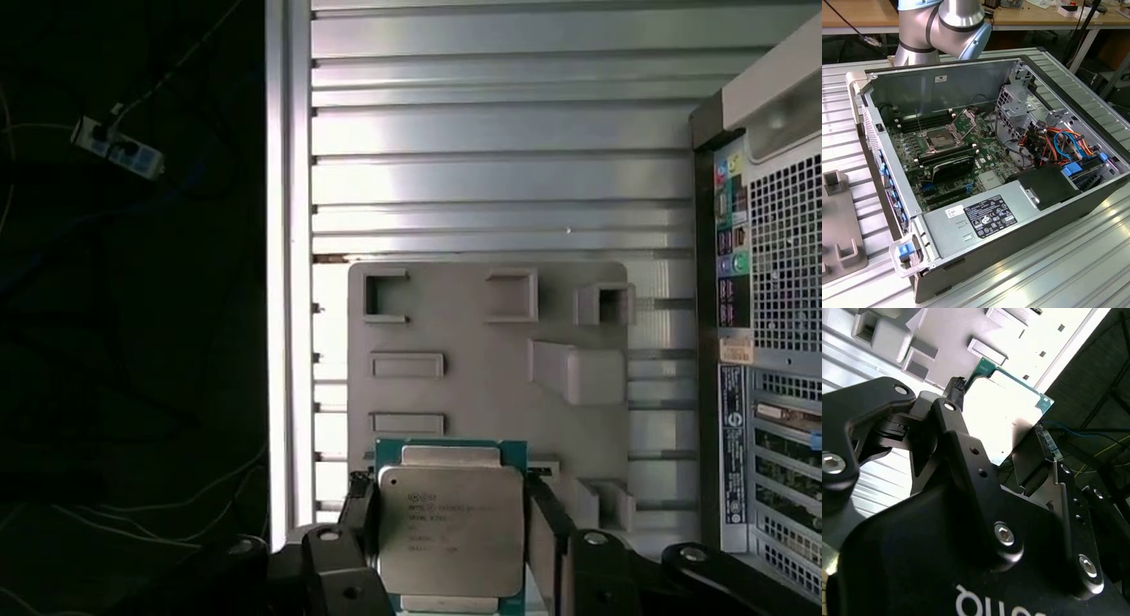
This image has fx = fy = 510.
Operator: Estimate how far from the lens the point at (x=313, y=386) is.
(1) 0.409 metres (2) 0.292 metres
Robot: 1
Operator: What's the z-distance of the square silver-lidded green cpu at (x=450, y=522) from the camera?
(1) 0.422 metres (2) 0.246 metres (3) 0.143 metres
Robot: 3
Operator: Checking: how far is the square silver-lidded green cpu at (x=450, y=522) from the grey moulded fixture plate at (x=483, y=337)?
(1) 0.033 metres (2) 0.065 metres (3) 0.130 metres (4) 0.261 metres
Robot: 4
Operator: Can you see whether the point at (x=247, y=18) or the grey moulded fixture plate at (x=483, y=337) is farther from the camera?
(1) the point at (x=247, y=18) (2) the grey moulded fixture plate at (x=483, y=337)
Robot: 1
